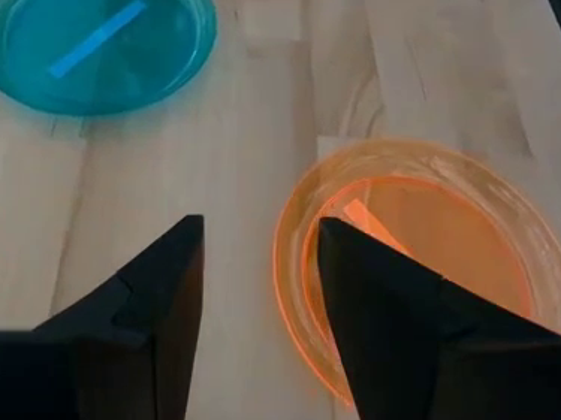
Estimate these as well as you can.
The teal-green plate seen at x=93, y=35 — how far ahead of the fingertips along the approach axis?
23.6 centimetres

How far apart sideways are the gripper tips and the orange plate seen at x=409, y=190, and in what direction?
9.6 centimetres right

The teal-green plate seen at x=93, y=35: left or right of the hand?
Left

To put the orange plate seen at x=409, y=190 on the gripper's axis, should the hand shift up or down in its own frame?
Down

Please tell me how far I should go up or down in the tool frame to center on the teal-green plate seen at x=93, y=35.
2.4 centimetres up

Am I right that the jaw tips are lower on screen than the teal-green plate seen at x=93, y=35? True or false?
True

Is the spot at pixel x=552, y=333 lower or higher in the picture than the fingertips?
Lower

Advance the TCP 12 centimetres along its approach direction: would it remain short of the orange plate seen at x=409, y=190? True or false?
True

